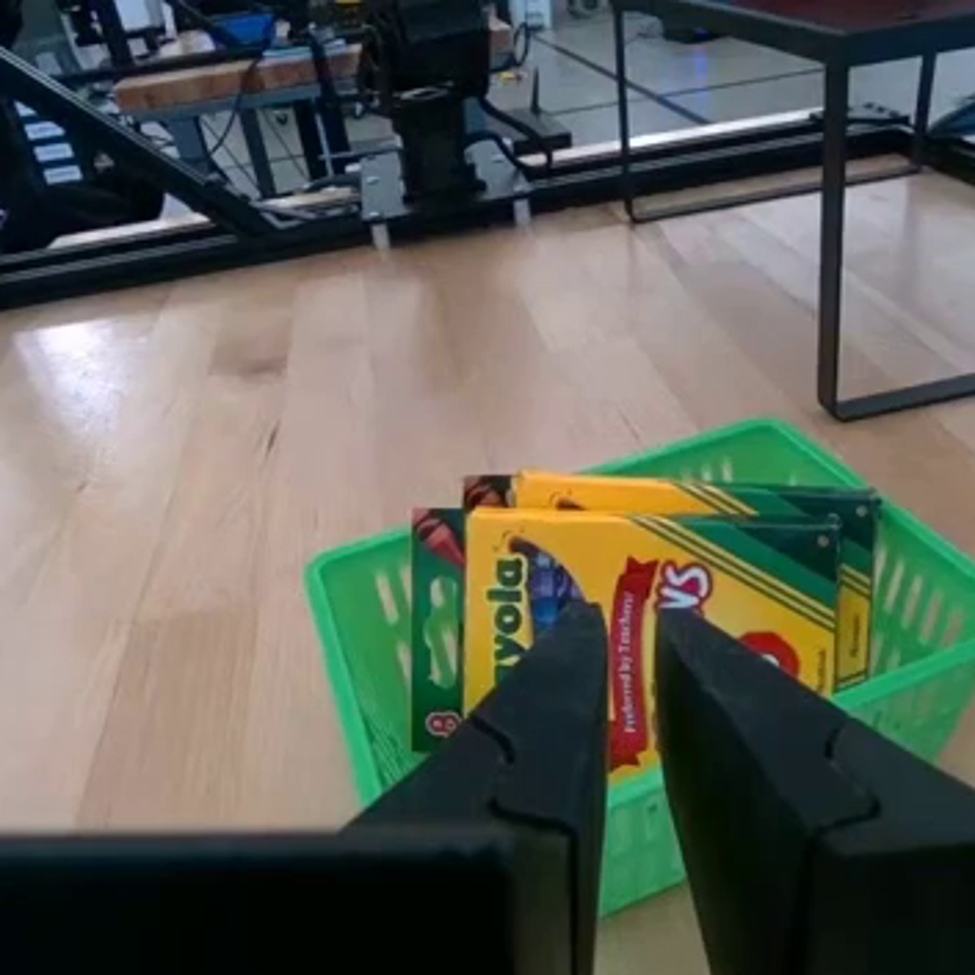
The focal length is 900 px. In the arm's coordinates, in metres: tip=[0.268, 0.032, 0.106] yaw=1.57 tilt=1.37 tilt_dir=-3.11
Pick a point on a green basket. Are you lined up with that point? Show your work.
Green basket: pixel (948, 611)
Where the gripper would land if it went straight down: below the picture
Offset right in the picture ≈ 0.077 m
Offset up in the picture ≈ 0.088 m
Picture right, in the arm's axes = (cos(yaw), sin(yaw)) = (cos(1.57), sin(1.57)) = (0.001, 1.000)
Picture up, in the arm's axes = (-sin(yaw), cos(yaw)) = (-1.000, 0.001)
Move = offset right × picture right + offset up × picture up = 0.077 × (0.001, 1.000) + 0.088 × (-1.000, 0.001) = (-0.088, 0.077) m
Goal = tip + move = (0.268, 0.032) + (-0.088, 0.077) = (0.180, 0.109) m
Distance to move = √((-0.088)² + 0.077²) = 0.117 m
Lined up (within 0.02 m)? 0.117 ≥ 0.02, so no
